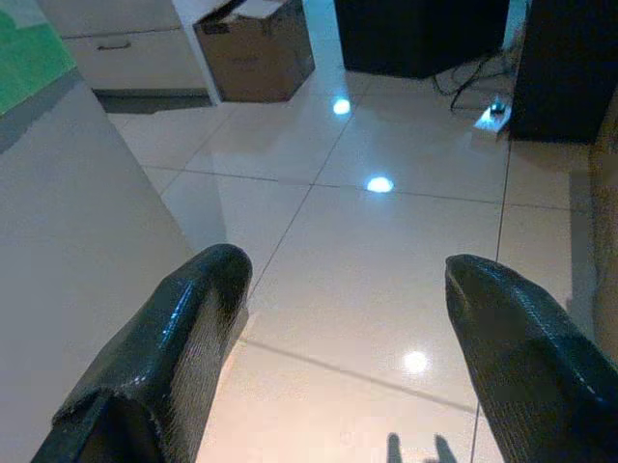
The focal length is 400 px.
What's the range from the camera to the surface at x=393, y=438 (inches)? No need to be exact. 28 inches
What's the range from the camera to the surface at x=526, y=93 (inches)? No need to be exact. 38 inches
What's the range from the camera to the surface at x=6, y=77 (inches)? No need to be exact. 17 inches
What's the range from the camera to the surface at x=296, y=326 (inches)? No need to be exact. 35 inches
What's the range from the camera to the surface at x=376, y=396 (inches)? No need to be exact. 30 inches
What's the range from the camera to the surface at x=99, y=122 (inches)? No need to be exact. 22 inches
